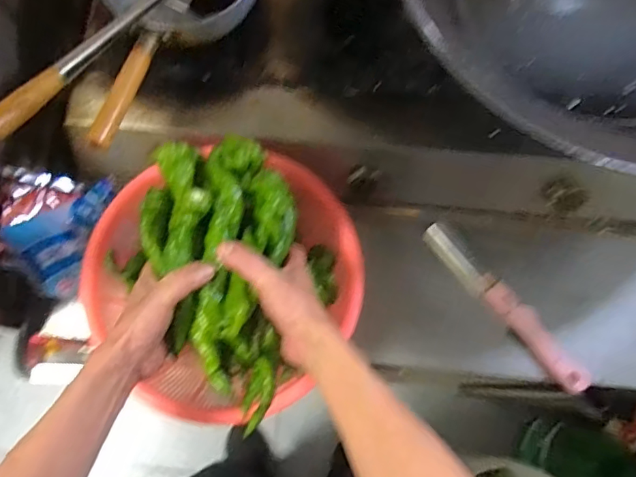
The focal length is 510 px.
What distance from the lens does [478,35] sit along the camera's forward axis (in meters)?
0.63

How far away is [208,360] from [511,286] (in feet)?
1.39

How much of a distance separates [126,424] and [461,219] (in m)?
1.07

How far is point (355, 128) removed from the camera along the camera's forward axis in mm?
691

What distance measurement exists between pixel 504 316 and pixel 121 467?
1.10 meters

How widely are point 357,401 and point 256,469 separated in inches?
40.37

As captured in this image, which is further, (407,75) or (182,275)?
(407,75)

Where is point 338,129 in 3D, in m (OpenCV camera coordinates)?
(0.027, -0.148, 0.688)

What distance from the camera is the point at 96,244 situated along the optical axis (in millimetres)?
602

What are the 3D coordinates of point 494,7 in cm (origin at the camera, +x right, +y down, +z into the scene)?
(21.7, -28.5, 63.9)

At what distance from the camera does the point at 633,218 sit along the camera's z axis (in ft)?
2.38

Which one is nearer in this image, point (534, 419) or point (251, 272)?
point (251, 272)

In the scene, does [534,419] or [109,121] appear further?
[534,419]

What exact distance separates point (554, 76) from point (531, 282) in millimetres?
265

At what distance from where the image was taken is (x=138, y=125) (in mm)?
646

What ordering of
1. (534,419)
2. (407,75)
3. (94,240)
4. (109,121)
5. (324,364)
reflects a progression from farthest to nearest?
1. (534,419)
2. (407,75)
3. (94,240)
4. (109,121)
5. (324,364)

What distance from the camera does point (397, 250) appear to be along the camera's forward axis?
2.378ft

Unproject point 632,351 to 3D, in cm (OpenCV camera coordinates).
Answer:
(43.4, 15.7, 72.9)

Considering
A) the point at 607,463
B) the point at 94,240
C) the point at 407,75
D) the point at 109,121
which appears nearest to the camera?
the point at 109,121

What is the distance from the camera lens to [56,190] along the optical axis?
68.0 centimetres

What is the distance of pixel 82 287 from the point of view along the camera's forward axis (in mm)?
594

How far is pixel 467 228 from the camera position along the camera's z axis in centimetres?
71.2

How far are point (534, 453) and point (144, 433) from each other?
97.5 cm
